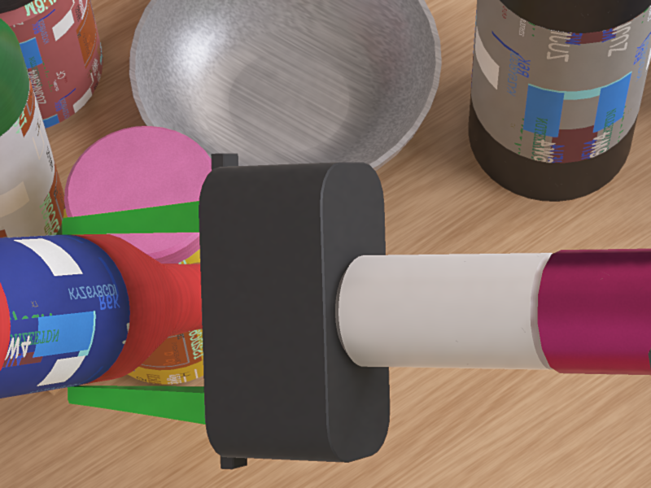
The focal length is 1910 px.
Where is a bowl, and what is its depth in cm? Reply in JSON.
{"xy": [288, 76], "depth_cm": 104.6}
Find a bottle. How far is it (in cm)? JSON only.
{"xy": [86, 309], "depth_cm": 72.0}
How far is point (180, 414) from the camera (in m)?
0.723
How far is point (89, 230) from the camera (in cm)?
74.8
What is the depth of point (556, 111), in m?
0.931
